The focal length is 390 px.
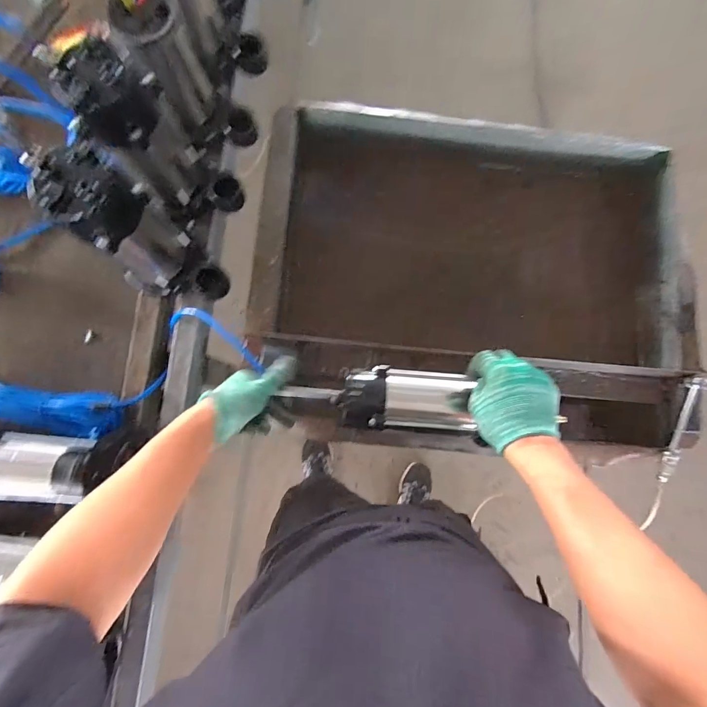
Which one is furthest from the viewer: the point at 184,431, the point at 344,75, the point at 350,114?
the point at 344,75

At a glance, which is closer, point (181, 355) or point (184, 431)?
point (184, 431)

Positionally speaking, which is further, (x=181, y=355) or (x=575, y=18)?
(x=575, y=18)

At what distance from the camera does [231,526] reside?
1198 millimetres

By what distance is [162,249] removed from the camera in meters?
0.610

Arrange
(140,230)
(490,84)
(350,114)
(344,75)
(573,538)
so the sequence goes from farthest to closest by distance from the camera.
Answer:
1. (490,84)
2. (344,75)
3. (350,114)
4. (140,230)
5. (573,538)

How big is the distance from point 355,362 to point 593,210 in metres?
0.580

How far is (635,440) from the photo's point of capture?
728 mm

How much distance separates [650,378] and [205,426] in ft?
2.262

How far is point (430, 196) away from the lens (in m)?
0.848

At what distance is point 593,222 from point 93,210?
0.858m

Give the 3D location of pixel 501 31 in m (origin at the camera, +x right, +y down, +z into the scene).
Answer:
(0.752, -1.628, 2.055)

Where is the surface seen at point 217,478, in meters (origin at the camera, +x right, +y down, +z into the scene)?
(-0.431, 0.398, 1.204)

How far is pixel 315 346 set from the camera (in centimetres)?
63.5

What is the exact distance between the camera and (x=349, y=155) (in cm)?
79.1

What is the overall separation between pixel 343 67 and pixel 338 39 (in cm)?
10.7

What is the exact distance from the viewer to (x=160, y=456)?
1.338 feet

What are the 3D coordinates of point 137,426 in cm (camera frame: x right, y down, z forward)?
(-34.3, 11.7, 61.1)

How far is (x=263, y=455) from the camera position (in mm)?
1281

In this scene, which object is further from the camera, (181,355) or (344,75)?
(344,75)

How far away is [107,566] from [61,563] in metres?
0.039

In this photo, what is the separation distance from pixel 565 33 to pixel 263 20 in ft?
4.957

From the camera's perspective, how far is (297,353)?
63.5 centimetres
